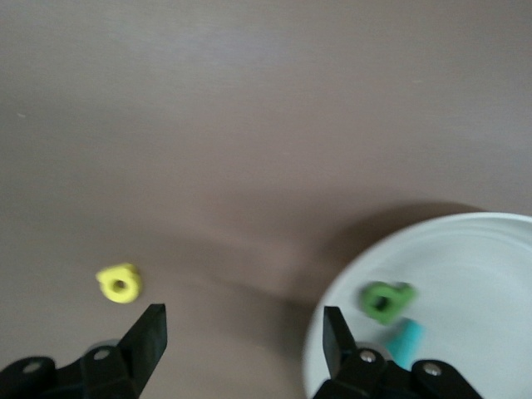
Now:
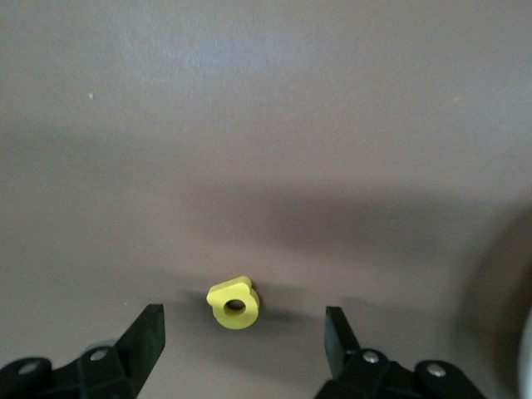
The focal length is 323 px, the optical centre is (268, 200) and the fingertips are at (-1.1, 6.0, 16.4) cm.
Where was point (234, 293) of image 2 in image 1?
[119, 276]
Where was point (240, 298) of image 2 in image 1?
[124, 280]
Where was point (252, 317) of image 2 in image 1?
[134, 295]
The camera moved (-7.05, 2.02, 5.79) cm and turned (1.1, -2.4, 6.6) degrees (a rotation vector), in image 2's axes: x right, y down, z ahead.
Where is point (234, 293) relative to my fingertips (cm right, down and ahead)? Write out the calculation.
In image 1: (119, 276)
Lens distortion: small
Corrected for the turn = (119, 276) rotated by (-1.1, 2.4, -6.6) degrees = (144, 297)
Parallax in x = 144 - 234 = -90 px
Pixels from centre = 144 - 268 = -124 px
Depth = (focal length * move right - pixels from centre * move ahead) / parallax = (323 * (-7.05) - (-124) * 5.79) / (-90) = (-2277.15 - (-717.96)) / (-90) = -1559.19 / (-90) = 17.3 cm
Right of the camera = (x - centre x) * depth / focal length = (234 - 268) * 17.3 / 323 = -1.8 cm
Down from the camera = (y - centre y) * depth / focal length = (293 - 200) * 17.3 / 323 = 5.0 cm
From the fingertips = (right, down, depth) - fingertips = (-1.8, 5.0, 17.3) - (-1.1, 6.0, 16.4) = (-0.7, -1.0, 0.9) cm
Would the fingertips close on that exact spot? maybe
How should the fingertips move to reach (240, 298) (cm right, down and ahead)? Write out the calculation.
In image 1: (124, 280)
Lens distortion: small
Corrected for the turn = (124, 280) rotated by (-1.1, 2.4, -6.6) degrees = (149, 300)
Parallax in x = 149 - 240 = -91 px
Pixels from centre = 149 - 268 = -119 px
Depth = (focal length * move right - pixels from centre * move ahead) / parallax = (323 * (-7.05) - (-119) * 5.79) / (-91) = (-2277.15 - (-689.01)) / (-91) = -1588.14 / (-91) = 17.5 cm
Right of the camera = (x - centre x) * depth / focal length = (240 - 268) * 17.5 / 323 = -1.5 cm
Down from the camera = (y - centre y) * depth / focal length = (298 - 200) * 17.5 / 323 = 5.3 cm
From the fingertips = (right, down, depth) - fingertips = (-1.5, 5.3, 17.5) - (-1.1, 6.0, 16.4) = (-0.4, -0.7, 1.1) cm
Would the fingertips close on that exact spot? maybe
